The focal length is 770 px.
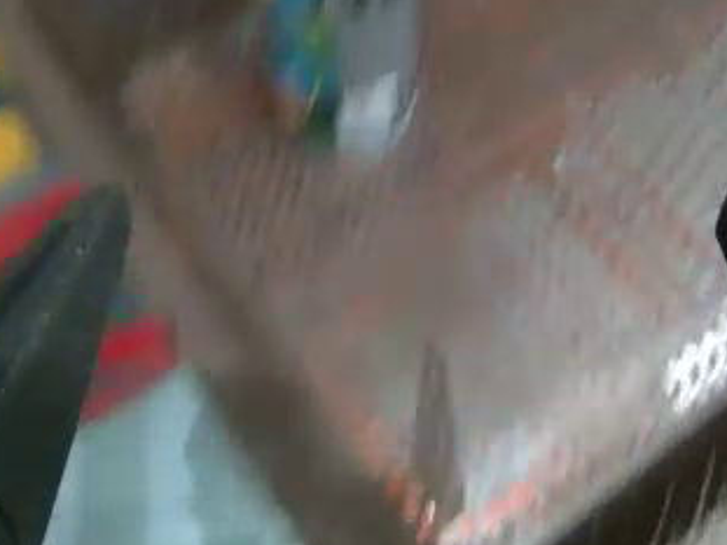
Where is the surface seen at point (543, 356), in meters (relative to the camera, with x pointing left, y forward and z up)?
(-0.081, 0.352, -0.038)

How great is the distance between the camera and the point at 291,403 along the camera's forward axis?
13.21 inches

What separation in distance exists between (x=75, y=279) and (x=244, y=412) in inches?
6.96

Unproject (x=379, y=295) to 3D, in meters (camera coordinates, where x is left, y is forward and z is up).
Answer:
(-0.007, 0.361, -0.010)

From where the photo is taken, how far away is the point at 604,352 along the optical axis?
0.354 metres

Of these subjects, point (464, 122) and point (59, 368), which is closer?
point (59, 368)

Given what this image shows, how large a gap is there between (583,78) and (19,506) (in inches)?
14.77

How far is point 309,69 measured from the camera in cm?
31.3

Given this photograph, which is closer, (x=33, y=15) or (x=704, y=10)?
(x=33, y=15)

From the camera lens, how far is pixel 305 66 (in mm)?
312

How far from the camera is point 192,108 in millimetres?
397

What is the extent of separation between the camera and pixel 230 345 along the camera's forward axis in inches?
11.24

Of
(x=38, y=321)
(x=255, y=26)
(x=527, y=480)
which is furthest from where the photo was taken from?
(x=255, y=26)

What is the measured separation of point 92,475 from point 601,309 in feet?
2.916

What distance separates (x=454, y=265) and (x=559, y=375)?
0.069 m

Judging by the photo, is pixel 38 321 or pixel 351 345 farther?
pixel 351 345

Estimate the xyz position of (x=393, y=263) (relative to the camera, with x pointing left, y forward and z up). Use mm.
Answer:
(-14, 367, 5)

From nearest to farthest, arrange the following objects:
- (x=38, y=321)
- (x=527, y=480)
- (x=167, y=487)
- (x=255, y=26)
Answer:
1. (x=38, y=321)
2. (x=527, y=480)
3. (x=255, y=26)
4. (x=167, y=487)

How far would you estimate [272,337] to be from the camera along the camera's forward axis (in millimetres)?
352

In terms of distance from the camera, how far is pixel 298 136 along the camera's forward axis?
39.2 centimetres

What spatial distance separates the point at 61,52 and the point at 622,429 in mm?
305

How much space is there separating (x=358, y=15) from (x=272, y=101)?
0.413ft

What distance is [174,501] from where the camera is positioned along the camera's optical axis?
3.504ft
